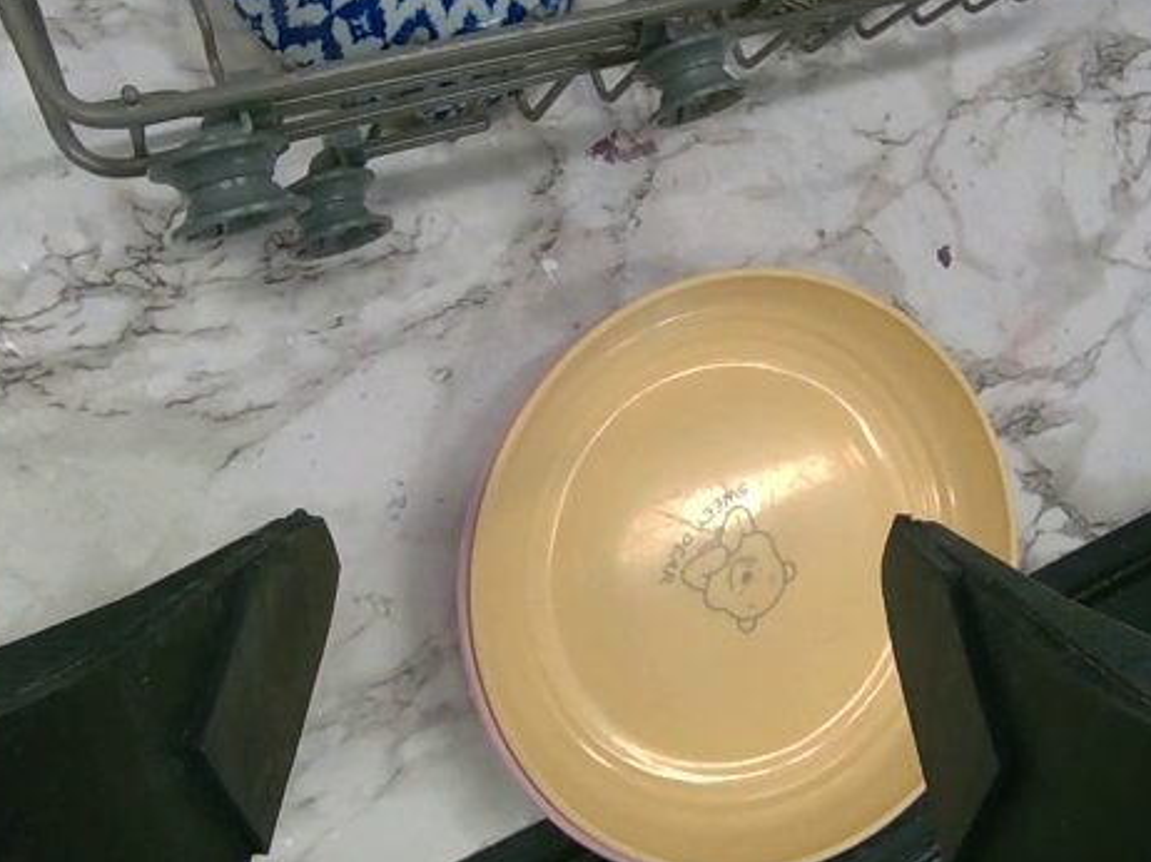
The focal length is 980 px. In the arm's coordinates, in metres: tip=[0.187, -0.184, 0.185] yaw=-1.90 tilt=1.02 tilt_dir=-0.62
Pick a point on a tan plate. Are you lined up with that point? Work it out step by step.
Tan plate: pixel (701, 482)
Where the gripper would land, going straight down: (399, 522)
Error right in the image ≈ 0.099 m
Error up in the image ≈ 0.013 m
Image right, in the arm's axes = (cos(yaw), sin(yaw)) = (cos(-1.90), sin(-1.90)) = (-0.323, -0.946)
Image up, in the arm's axes = (-sin(yaw), cos(yaw)) = (0.946, -0.323)
Move = error right × image right + error up × image up = 0.099 × (-0.323, -0.946) + 0.013 × (0.946, -0.323) = (-0.020, -0.098) m
New position = tip + move = (0.187, -0.184) + (-0.020, -0.098) = (0.167, -0.282) m
Distance to move = √((-0.020)² + (-0.098)²) = 0.100 m
Lined up (within 0.02 m)? 0.100 ≥ 0.02, so no
